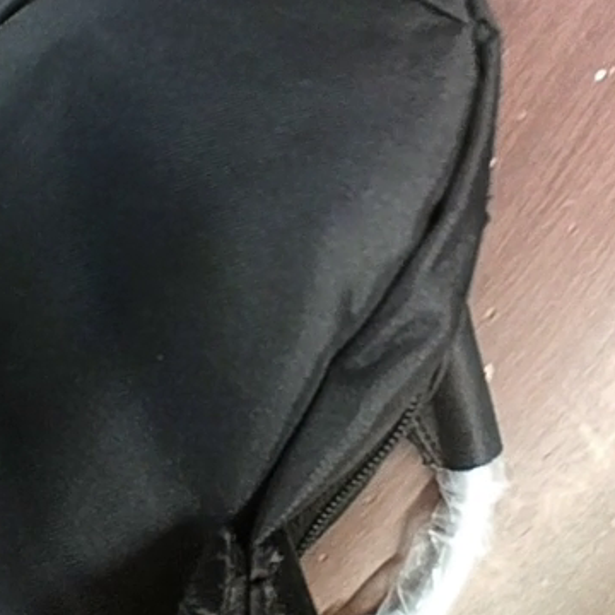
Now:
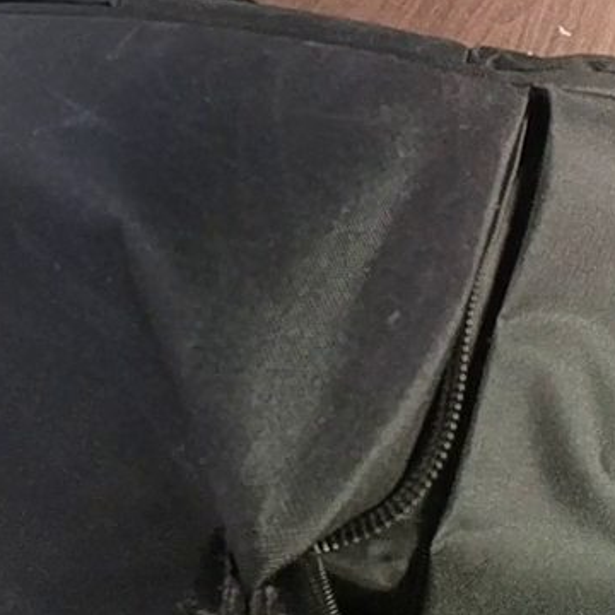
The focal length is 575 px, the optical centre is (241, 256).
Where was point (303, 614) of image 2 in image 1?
on the gripper
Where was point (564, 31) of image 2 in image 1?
out of view
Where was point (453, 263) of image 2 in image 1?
moved
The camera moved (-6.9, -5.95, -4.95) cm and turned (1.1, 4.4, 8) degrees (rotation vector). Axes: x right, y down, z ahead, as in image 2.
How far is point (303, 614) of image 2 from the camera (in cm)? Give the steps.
In image 1: it moves with the camera, so can't triangulate
Depth ≈ 6.6 cm
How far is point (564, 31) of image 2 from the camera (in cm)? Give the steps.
In image 1: out of view, so can't triangulate
Depth ≈ 26.5 cm
